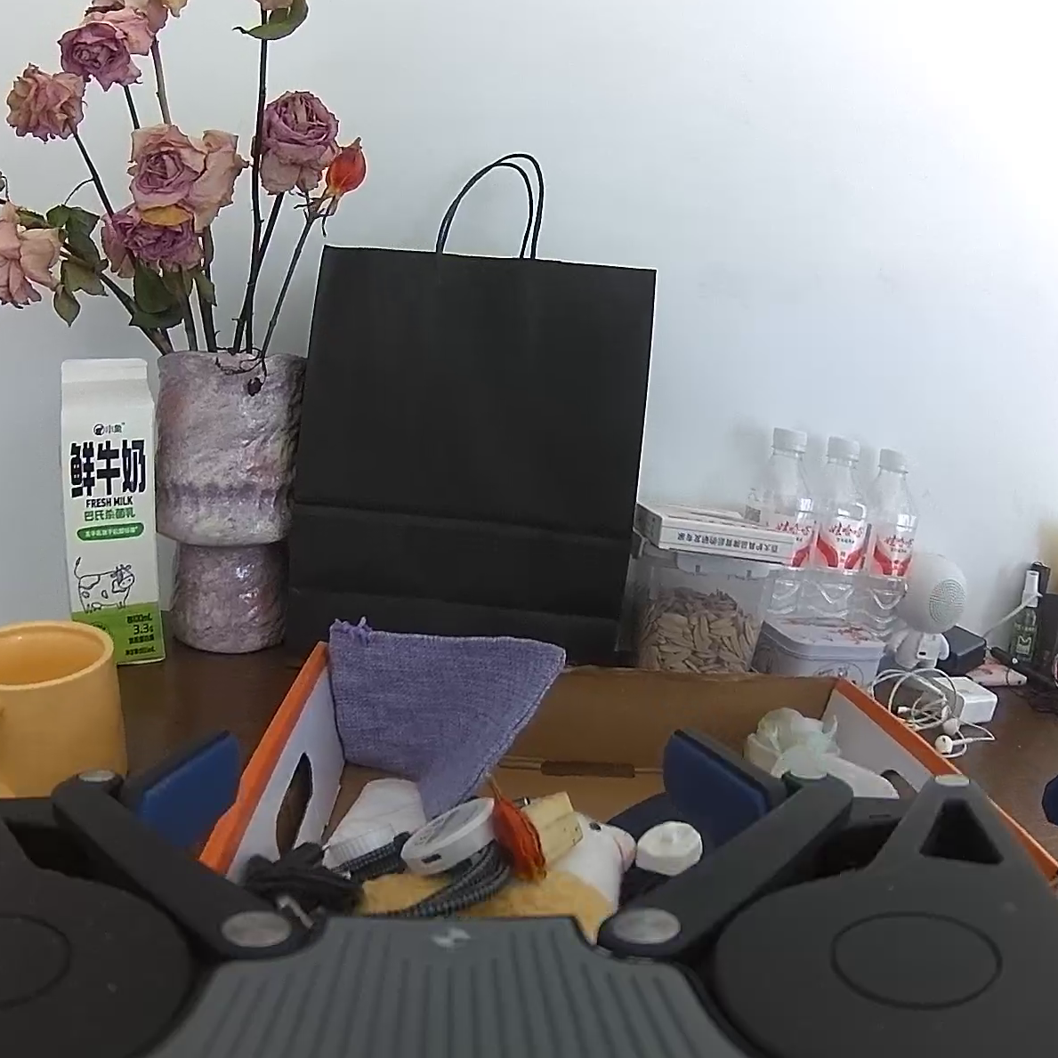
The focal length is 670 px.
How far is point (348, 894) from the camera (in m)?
0.185
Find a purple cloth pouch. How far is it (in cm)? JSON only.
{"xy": [429, 709], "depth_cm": 33.9}
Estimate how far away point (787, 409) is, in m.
0.561
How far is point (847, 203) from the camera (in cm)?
50.9
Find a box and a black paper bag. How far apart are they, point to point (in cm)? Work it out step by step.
Box: pixel (108, 404), depth ≈ 42.6 cm
Black paper bag: pixel (473, 396), depth ≈ 47.1 cm
Offset in the image plane ≈ 26.5 cm
Depth offset = 47.1 − 42.6 = 4.5 cm
Total distance = √(offset in the image plane² + depth offset²) = √(26.5² + 4.5²) = 26.9 cm
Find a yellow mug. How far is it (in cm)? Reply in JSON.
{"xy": [38, 690], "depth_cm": 26.6}
